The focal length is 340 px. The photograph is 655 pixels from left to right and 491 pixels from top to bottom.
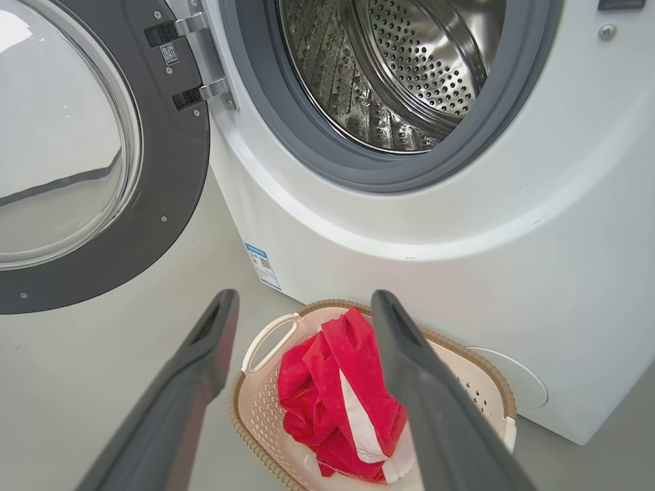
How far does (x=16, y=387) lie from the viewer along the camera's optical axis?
25.05 inches

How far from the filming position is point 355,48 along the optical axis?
23.03 inches

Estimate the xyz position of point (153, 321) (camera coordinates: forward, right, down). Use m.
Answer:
(0.729, -0.401, 0.176)

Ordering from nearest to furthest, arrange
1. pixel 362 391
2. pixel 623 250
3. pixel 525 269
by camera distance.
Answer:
pixel 623 250, pixel 525 269, pixel 362 391

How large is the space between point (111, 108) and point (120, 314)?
589 millimetres

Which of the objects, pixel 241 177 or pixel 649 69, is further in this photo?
pixel 241 177

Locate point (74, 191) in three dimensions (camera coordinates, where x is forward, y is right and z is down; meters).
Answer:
(0.379, -0.314, -0.068)

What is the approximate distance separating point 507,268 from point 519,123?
5.09 inches

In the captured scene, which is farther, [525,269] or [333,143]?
[333,143]

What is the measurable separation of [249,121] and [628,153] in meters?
0.398

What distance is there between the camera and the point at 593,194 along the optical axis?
241 millimetres

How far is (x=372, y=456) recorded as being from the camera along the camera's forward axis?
0.387m

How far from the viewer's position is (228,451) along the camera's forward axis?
0.482 metres

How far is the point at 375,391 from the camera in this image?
1.224ft

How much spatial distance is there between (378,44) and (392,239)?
391 mm

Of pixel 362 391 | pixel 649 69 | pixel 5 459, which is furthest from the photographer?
pixel 5 459

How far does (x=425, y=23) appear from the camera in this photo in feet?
1.824

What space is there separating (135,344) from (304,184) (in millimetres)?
538

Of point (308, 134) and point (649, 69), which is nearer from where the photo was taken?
point (649, 69)

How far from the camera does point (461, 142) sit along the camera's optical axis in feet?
0.961

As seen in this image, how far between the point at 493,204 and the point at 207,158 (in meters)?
0.363

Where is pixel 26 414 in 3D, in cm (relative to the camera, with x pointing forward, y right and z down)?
(57.6, -58.7, 33.3)

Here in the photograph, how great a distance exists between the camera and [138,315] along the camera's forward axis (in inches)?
29.68
